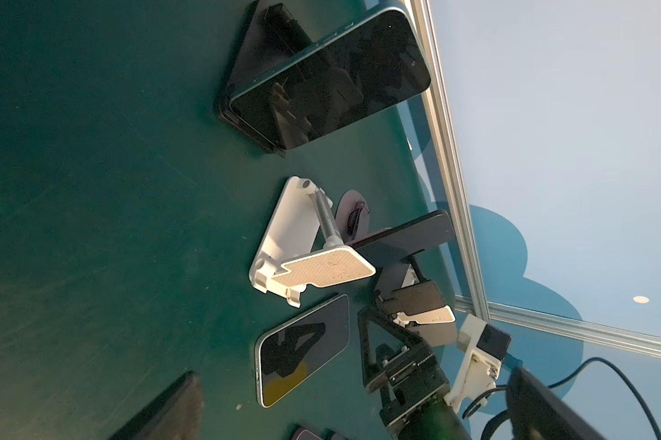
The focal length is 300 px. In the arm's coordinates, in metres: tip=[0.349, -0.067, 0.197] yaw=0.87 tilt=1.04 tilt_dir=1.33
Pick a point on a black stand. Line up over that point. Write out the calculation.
Black stand: pixel (256, 50)
Where the gripper would land: (110, 282)
Offset right in the picture: about 0.108 m
Offset up in the picture: about 0.167 m
Picture right, in the arm's axes = (cos(yaw), sin(yaw)) = (cos(0.87), sin(0.87)) = (0.645, 0.764)
Picture up, in the arm's axes = (-sin(yaw), cos(yaw)) = (-0.764, 0.645)
Move = offset right * picture right + offset up * picture up = 0.108 * (0.645, 0.764) + 0.167 * (-0.764, 0.645) = (-0.058, 0.190) m
Goal = tip + move = (0.349, -0.067) + (-0.058, 0.190) = (0.291, 0.123) m
Distance to move = sqrt((-0.058)^2 + 0.190^2) = 0.199 m
Lined up to begin with (within 0.02 m)? 0.199 >= 0.02, so no
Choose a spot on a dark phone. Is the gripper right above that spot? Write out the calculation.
Dark phone: pixel (326, 83)
Where the gripper would land: (110, 282)
Offset right in the picture: about 0.098 m
Offset up in the picture: about 0.124 m
Picture right, in the arm's axes = (cos(yaw), sin(yaw)) = (cos(0.87), sin(0.87)) = (0.645, 0.764)
Picture up, in the arm's axes = (-sin(yaw), cos(yaw)) = (-0.764, 0.645)
Move = offset right * picture right + offset up * picture up = 0.098 * (0.645, 0.764) + 0.124 * (-0.764, 0.645) = (-0.032, 0.155) m
Goal = tip + move = (0.349, -0.067) + (-0.032, 0.155) = (0.317, 0.088) m
Distance to move = sqrt((-0.032)^2 + 0.155^2) = 0.158 m
Lined up (within 0.02 m)? 0.158 >= 0.02, so no
